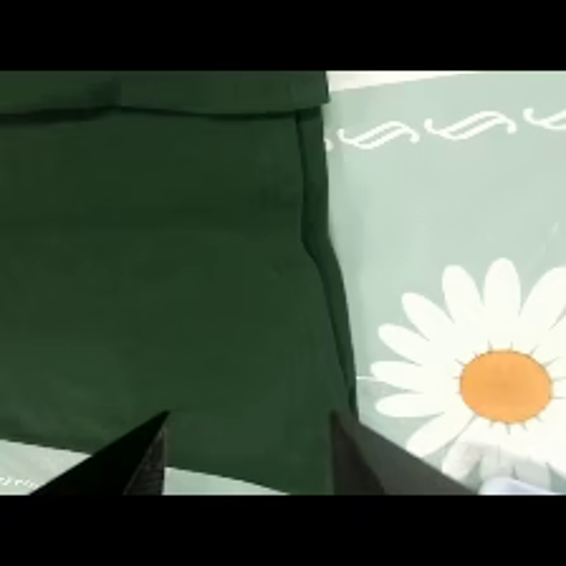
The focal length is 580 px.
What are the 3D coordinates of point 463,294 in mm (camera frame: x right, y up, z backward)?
(98, 9, -262)

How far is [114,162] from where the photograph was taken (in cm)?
29.5

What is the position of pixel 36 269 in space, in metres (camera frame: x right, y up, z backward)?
(-0.126, 0.028, -0.350)

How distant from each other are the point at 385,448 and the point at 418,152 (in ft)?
0.45

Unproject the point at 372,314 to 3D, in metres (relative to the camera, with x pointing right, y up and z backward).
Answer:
(0.062, 0.000, -0.283)

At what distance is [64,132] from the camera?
0.981 feet

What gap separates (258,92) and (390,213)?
0.256 feet

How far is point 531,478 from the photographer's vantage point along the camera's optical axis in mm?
289

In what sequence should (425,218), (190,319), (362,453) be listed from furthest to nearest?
(190,319)
(425,218)
(362,453)

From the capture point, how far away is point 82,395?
381 mm

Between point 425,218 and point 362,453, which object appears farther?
point 425,218

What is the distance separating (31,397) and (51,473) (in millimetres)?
61

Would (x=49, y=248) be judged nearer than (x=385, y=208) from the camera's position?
No

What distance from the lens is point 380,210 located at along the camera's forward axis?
10.20 inches

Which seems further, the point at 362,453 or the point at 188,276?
the point at 188,276

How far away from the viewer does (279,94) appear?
247 millimetres

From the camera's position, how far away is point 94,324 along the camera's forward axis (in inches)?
13.91

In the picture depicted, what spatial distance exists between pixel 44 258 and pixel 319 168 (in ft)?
0.59

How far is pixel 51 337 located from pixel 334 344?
0.610ft

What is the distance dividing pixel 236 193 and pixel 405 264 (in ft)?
0.28

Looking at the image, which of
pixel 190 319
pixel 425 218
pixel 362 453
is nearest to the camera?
pixel 362 453

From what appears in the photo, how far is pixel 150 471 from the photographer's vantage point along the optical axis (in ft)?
0.55

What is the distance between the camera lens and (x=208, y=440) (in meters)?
0.36
